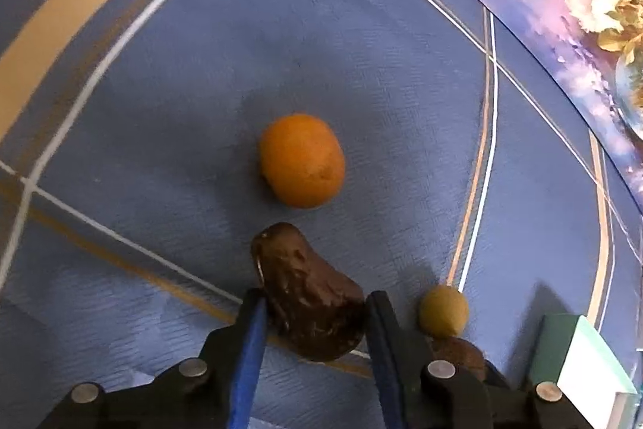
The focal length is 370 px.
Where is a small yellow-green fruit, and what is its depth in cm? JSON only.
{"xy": [443, 309], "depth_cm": 15.3}
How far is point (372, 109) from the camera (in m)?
0.17
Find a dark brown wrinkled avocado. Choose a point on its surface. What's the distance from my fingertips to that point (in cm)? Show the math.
Where the fingertips would meet: at (310, 297), depth ≈ 13.1 cm
Dark brown wrinkled avocado: at (317, 306), depth ≈ 10.9 cm
Forward = object depth − fingertip depth = 10.9 − 13.1 = -2.2 cm
Right of the fingertips ≈ 0.2 cm
Down from the fingertips ≈ -0.3 cm
Distance = √(forward² + right² + down²) = √((-2.2)² + 0.2² + (-0.3)²) = 2.2 cm
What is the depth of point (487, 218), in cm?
19.9
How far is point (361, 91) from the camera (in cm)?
17.2
